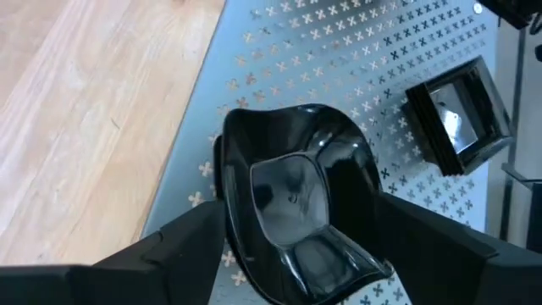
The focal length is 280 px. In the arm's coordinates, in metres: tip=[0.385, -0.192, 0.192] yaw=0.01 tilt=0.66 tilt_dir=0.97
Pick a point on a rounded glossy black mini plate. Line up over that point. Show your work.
Rounded glossy black mini plate: at (292, 198)
Spot straight below the gripper: (281, 203)
Gap right in the image ≈ 0.006 m
Gap up in the image ≈ 0.002 m
Image right, in the arm's axes = (cos(yaw), sin(yaw)) = (cos(0.01), sin(0.01)) = (1.000, 0.010)
Image up, in the arm's axes = (-sin(yaw), cos(yaw)) = (-0.010, 1.000)
Move = gap right × image right + gap up × image up = 0.006 × (1.000, 0.010) + 0.002 × (-0.010, 1.000) = (0.006, 0.002) m
Target = tip + move = (0.385, -0.192) + (0.006, 0.002) = (0.391, -0.190) m
Distance to move = √(0.006² + 0.002²) = 0.006 m
Lined up before the move (within 0.02 m)? 0.006 < 0.02, so yes
